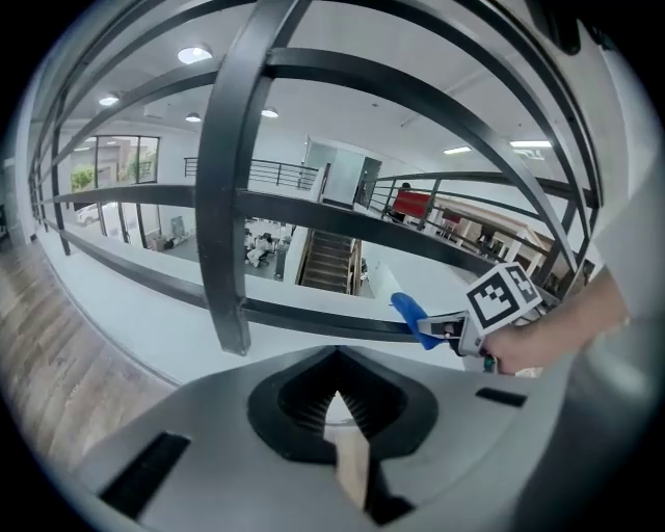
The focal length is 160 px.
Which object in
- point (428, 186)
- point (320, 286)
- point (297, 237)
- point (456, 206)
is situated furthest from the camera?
point (428, 186)

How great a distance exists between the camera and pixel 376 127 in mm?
4406

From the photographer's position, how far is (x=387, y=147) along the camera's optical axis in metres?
4.78

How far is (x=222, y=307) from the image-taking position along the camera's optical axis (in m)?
0.24

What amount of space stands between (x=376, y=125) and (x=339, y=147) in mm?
2182

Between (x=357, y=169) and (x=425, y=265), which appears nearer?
(x=425, y=265)

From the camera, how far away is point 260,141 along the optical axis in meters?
4.76

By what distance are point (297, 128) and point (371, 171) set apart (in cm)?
390.1

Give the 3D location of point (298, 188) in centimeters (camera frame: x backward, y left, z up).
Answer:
(-561.0, 140.5, 301.8)

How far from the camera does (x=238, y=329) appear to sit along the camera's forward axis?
266 mm

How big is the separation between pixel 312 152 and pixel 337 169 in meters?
1.42

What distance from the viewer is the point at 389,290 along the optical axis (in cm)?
472.8

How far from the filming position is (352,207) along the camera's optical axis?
18.670ft

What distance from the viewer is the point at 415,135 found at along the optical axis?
4428mm

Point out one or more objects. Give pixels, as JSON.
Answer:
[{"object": "handrail", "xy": [312, 315]}]

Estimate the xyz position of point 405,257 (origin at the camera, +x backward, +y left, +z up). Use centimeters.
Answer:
(-186.1, -87.7, 12.0)

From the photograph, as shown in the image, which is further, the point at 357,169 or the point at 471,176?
the point at 357,169

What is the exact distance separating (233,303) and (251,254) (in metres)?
5.70
